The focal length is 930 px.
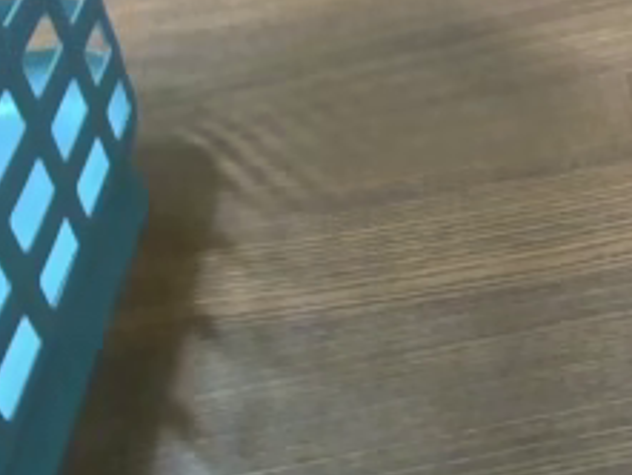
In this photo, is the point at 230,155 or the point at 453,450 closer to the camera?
the point at 453,450

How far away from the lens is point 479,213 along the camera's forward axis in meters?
0.32

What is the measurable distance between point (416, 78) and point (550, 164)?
8.2 centimetres

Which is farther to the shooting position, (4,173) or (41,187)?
(41,187)

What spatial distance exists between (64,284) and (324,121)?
136 mm

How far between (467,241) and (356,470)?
0.295 ft

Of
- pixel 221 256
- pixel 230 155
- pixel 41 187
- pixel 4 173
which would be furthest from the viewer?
pixel 230 155

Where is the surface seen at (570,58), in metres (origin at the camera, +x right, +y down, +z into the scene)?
(0.104, -0.073, 0.368)

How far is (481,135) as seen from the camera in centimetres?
34.9

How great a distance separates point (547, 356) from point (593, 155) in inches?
3.56

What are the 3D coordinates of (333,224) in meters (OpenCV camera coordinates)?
(0.007, -0.005, 0.336)

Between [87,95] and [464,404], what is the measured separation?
0.488 feet

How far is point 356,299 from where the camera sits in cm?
30.7

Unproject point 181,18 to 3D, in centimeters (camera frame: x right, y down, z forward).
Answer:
(-6.3, -10.6, 46.6)

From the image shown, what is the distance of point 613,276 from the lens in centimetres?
28.4

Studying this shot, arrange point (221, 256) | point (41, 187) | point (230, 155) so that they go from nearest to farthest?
point (41, 187), point (221, 256), point (230, 155)

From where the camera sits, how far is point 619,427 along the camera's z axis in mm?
248

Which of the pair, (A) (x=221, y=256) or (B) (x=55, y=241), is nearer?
(B) (x=55, y=241)

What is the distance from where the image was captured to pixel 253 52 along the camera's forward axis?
42.9 centimetres

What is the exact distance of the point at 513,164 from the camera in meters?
0.33

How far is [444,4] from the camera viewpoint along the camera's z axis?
0.42 metres

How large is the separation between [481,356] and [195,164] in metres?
0.15

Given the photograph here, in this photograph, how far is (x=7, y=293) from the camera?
250mm
